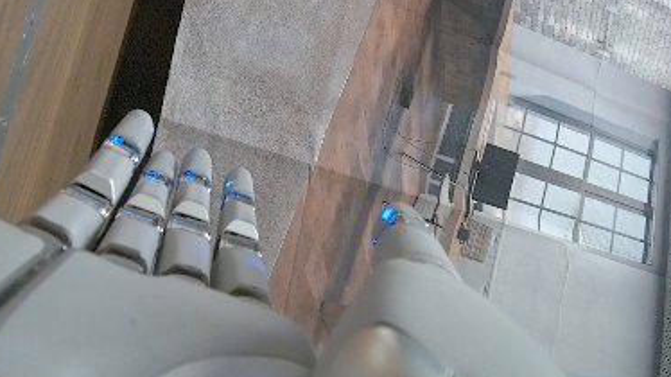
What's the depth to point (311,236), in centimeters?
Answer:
about 50.0 centimeters
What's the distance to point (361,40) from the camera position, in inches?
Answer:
about 20.7 inches
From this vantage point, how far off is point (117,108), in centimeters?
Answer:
about 44.7 centimeters
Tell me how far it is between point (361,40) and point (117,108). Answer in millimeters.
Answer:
about 320 millimeters
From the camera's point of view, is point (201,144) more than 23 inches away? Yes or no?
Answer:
no
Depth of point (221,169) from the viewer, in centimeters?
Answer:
about 45.5 centimeters
